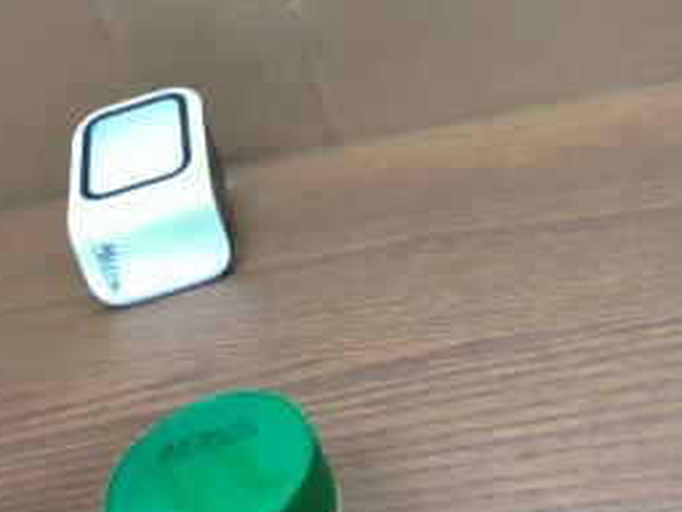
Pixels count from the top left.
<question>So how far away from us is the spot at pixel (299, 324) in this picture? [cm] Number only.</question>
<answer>46.4</answer>
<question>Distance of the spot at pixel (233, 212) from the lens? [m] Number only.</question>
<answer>0.608</answer>
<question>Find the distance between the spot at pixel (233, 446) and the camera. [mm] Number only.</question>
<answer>269</answer>
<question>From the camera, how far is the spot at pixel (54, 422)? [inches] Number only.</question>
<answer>17.8</answer>
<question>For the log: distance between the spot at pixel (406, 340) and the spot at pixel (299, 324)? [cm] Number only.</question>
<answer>6.5</answer>
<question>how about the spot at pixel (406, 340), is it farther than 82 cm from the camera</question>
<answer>No.</answer>
